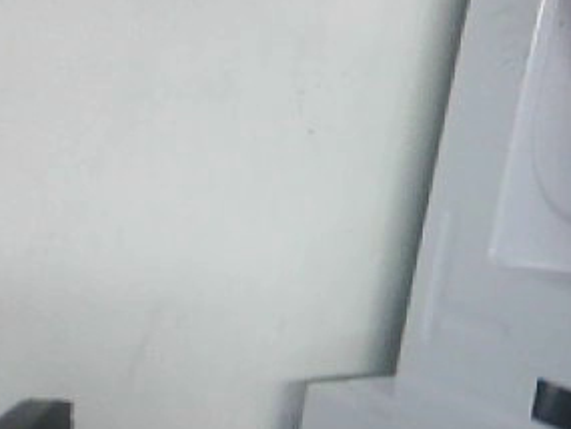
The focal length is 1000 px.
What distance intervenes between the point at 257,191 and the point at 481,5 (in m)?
0.086

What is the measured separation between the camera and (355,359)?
325 millimetres

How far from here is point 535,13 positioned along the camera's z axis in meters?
0.278

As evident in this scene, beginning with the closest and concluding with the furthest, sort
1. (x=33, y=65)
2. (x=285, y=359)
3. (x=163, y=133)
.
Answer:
1. (x=33, y=65)
2. (x=163, y=133)
3. (x=285, y=359)

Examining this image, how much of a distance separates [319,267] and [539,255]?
0.221ft

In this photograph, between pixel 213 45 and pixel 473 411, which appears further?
pixel 213 45

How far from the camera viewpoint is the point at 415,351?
0.272m

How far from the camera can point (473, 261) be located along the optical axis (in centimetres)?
26.9

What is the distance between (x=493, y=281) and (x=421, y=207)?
0.251 ft

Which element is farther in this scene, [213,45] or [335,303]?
[335,303]

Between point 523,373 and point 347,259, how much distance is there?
3.52 inches

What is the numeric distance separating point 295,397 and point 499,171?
0.319ft

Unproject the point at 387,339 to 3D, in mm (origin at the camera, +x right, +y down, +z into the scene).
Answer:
(34, 42, 332)

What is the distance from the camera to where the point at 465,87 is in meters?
0.293

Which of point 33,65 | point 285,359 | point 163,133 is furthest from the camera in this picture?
point 285,359

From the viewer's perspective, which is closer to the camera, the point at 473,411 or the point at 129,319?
the point at 473,411

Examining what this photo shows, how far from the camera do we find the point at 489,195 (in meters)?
0.277

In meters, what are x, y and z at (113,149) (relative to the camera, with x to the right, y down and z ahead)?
(-0.045, -0.017, 0.264)

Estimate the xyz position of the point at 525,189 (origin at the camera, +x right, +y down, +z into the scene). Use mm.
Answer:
(70, -7, 287)

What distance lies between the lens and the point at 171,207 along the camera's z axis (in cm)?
27.7

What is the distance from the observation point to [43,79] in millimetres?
250

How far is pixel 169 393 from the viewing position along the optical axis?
0.938ft

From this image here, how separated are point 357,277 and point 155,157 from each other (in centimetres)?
8.4
